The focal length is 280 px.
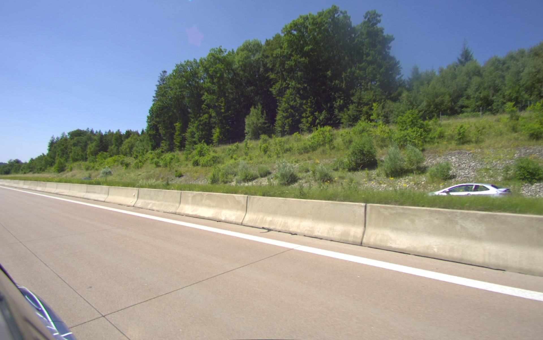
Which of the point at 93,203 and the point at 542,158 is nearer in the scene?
the point at 93,203

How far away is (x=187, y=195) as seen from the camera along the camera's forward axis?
397 inches

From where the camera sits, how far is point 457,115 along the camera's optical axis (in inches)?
1912

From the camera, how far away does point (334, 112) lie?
197 ft

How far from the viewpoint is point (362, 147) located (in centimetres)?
3377

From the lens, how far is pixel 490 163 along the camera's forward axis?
26837mm

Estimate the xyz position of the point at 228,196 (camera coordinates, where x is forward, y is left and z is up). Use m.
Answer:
(8.60, 1.17, -0.80)

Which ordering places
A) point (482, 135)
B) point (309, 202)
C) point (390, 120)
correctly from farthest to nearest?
1. point (390, 120)
2. point (482, 135)
3. point (309, 202)

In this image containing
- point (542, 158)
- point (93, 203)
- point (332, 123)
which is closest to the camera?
point (93, 203)

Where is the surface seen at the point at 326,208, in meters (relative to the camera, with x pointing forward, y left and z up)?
(6.35, -1.34, -0.87)

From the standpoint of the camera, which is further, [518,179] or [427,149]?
[427,149]

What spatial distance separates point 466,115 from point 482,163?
76.5ft

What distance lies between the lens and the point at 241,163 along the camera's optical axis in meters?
51.1

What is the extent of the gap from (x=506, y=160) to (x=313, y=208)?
2917 cm

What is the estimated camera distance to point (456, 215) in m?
4.77

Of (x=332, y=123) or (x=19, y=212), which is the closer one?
(x=19, y=212)

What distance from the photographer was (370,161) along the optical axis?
1315 inches

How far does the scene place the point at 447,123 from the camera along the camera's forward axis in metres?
38.4

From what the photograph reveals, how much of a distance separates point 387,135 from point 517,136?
13.3m

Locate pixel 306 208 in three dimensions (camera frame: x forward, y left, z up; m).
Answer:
(6.73, -0.93, -0.91)

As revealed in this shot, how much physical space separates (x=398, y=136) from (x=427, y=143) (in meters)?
3.37

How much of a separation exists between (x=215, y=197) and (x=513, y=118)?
130 feet

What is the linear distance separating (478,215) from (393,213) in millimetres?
1332
